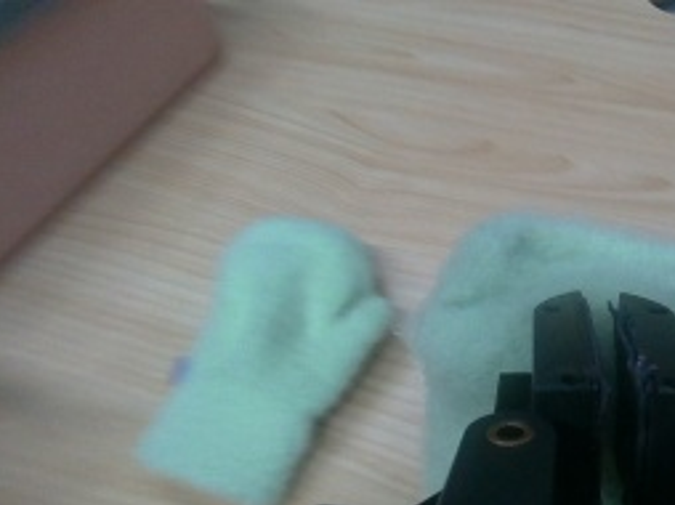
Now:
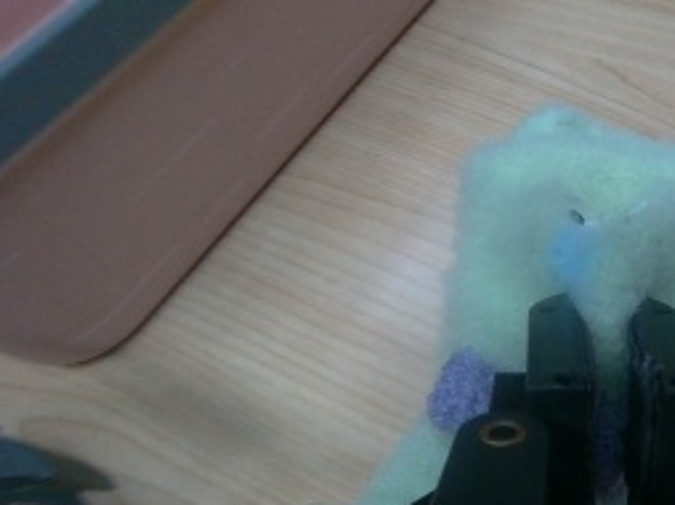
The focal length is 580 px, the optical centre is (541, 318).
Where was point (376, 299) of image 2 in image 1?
[132, 295]
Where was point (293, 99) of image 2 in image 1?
[67, 151]
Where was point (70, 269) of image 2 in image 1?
out of view
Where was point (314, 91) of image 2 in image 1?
[89, 145]
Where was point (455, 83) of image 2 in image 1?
[216, 134]
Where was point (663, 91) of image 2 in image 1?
[373, 128]
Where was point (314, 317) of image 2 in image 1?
[80, 313]
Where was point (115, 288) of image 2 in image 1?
out of view
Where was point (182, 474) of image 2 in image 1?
out of view
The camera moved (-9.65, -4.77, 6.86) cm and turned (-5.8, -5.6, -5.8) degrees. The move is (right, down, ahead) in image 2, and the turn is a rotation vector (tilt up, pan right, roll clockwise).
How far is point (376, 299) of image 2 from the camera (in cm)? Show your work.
Same point in image 1: (132, 295)
Lens distortion: small
With the camera's turn undone = (132, 295) rotated by (5.8, 5.6, 5.8) degrees = (214, 202)
Shift in x = 214 - 376 = -162 px
Pixels from centre = 214 - 541 = -327 px
Depth = (focal length * move right - pixels from centre * move ahead) / shift = (580 * (-9.65) - (-327) * 6.86) / (-162) = (-5597 - (-2243.22)) / (-162) = -3353.78 / (-162) = 20.7 cm
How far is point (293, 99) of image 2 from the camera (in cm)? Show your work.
Same point in image 1: (67, 151)
Lens distortion: small
With the camera's turn undone = (67, 151) rotated by (5.8, 5.6, 5.8) degrees = (160, 56)
Shift in x = 160 - 293 = -133 px
Pixels from centre = 160 - 541 = -381 px
Depth = (focal length * move right - pixels from centre * move ahead) / shift = (580 * (-9.65) - (-381) * 6.86) / (-133) = (-5597 - (-2613.66)) / (-133) = -2983.34 / (-133) = 22.4 cm
